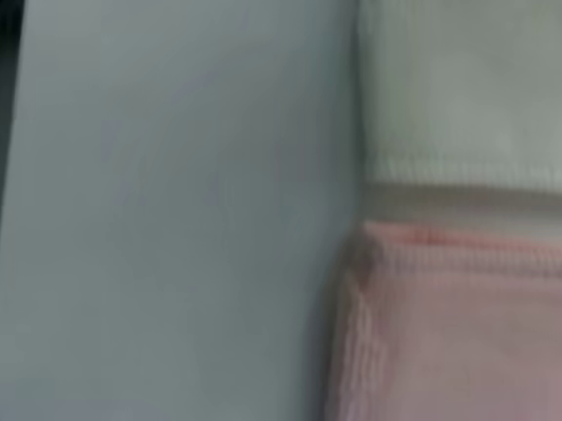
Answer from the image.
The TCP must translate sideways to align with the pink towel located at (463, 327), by 1.7 inches to the right.
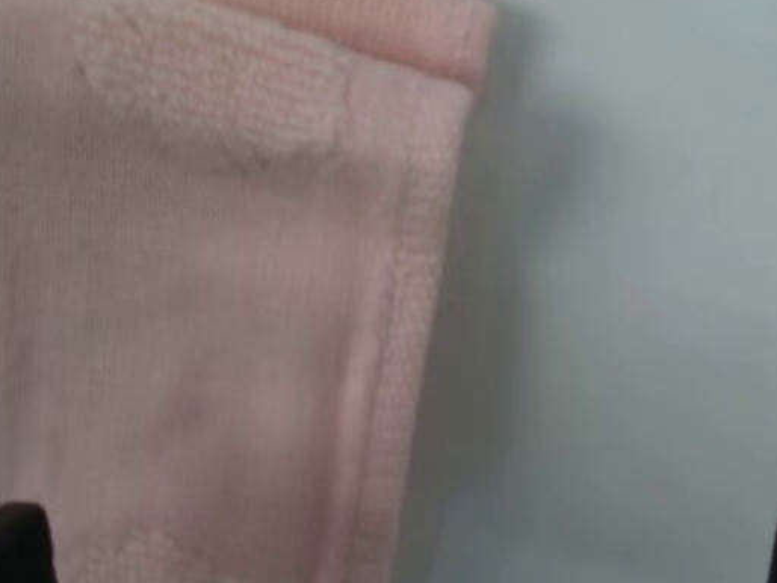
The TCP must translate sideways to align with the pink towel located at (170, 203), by 1.3 inches to the left.
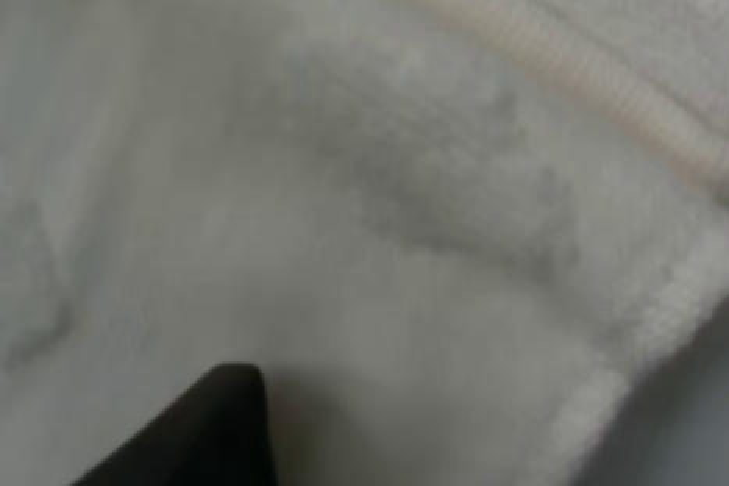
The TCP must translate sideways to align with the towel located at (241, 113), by 1.3 inches to the left.
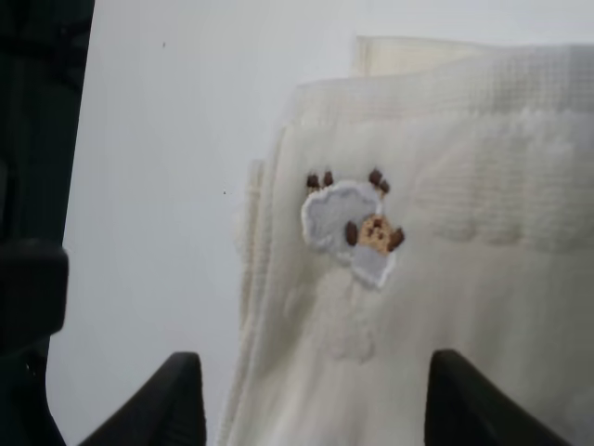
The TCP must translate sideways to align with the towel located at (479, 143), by 1.5 inches to the right.
